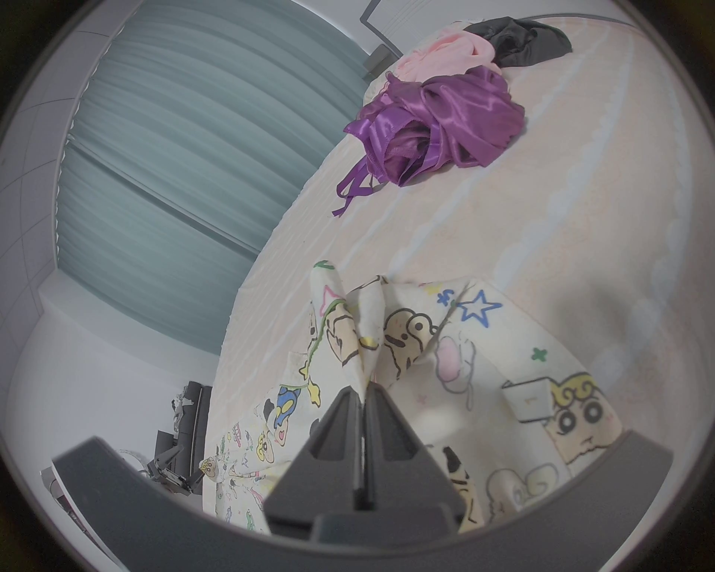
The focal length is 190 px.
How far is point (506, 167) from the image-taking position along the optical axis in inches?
4.63

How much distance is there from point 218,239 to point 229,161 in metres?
0.61

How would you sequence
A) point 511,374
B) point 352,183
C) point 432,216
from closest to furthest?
point 511,374 → point 432,216 → point 352,183

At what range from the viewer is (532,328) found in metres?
0.07

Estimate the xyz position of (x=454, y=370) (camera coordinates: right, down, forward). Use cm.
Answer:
(5.3, 4.6, 9.2)

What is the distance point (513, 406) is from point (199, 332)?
2579mm

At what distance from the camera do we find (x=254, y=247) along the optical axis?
145.2cm

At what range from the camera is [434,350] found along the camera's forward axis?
0.10 meters

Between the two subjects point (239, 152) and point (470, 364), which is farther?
point (239, 152)

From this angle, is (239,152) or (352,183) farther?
(239,152)

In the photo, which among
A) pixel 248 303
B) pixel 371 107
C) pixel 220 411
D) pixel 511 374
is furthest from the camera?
pixel 248 303

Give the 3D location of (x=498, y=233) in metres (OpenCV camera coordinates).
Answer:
(0.093, -0.035, 0.107)

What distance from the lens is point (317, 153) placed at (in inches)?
46.68

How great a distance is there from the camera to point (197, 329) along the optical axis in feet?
5.72

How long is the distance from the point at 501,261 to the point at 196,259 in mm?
1931

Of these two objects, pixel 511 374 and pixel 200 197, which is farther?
pixel 200 197

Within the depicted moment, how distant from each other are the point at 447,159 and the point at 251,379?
45.2 centimetres

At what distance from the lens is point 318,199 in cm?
54.2

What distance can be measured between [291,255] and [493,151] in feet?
1.49

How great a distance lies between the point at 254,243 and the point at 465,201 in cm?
161.5

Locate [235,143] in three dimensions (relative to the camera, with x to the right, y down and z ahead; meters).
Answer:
(-0.824, -0.959, 0.980)

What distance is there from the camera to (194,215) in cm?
115.6

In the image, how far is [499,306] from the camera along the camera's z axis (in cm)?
8.8
